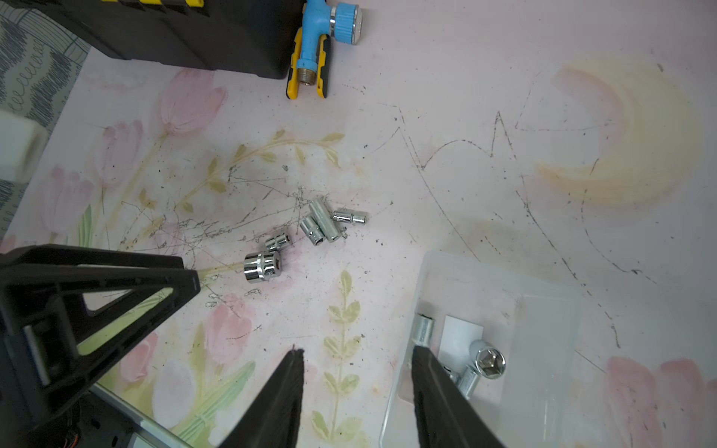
Input: In which lateral direction, left or right, does the medium socket seen at x=262, y=263 sit relative to the gripper?
A) right B) left
Output: B) left
Input: How far does the TCP still need to travel forward to reach the level of the medium socket seen at x=262, y=263?
A) 16.1 cm B) 5.7 cm C) 9.6 cm D) 27.1 cm
Output: A) 16.1 cm
